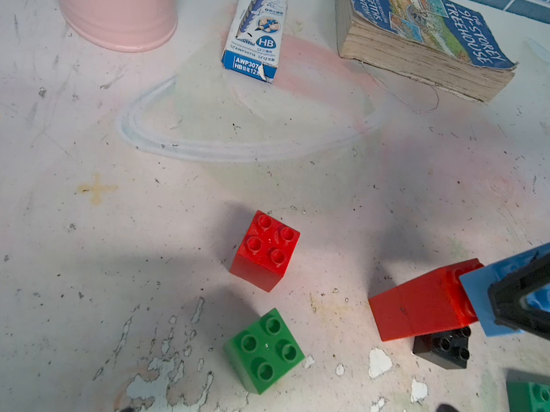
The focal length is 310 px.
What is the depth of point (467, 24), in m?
0.378
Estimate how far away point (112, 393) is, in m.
0.177
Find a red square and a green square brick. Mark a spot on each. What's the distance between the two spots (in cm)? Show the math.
Red square: pixel (263, 255), depth ≈ 19.0 cm
Green square brick: pixel (263, 350), depth ≈ 17.0 cm
Difference in the image plane ≈ 4.8 cm
Depth difference = 19.0 − 17.0 = 2.0 cm
Total distance = √(difference in the image plane² + depth difference²) = √(4.8² + 2.0²) = 5.2 cm
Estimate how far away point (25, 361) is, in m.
0.172
